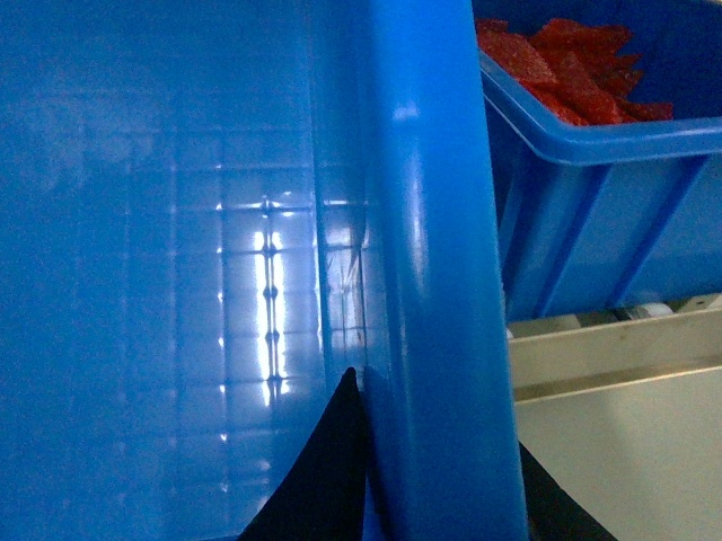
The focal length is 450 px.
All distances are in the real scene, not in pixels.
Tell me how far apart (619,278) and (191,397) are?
303 mm

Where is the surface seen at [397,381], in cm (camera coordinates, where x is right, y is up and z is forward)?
(0.4, -1.4, 6.3)

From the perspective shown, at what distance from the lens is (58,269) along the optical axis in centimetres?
21.1

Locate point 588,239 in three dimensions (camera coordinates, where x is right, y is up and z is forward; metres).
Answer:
(0.143, 0.026, 0.295)

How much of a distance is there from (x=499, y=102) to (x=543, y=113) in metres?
0.025

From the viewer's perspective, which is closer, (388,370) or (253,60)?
(388,370)

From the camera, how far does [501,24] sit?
642 mm

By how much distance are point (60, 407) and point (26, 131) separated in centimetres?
13.2

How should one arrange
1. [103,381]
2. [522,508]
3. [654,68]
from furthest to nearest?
[654,68] > [103,381] > [522,508]

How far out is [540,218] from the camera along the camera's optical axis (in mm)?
275

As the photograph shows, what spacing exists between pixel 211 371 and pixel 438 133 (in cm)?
17.0

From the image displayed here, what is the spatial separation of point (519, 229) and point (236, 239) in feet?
0.586

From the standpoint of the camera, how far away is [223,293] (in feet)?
0.691

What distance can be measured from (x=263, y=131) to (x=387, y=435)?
7.76 inches

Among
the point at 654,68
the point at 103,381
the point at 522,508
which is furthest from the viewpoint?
the point at 654,68

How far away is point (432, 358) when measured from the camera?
0.062 metres

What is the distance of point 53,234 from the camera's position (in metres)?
0.213

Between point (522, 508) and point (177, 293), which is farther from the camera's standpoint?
point (177, 293)

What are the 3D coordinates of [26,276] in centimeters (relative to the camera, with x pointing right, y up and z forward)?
(-16.4, 0.1, 21.5)

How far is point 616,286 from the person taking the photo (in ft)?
1.124

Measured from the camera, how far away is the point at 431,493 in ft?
0.199

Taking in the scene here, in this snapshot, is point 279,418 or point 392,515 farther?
point 279,418

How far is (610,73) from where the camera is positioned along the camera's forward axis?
2.029 ft
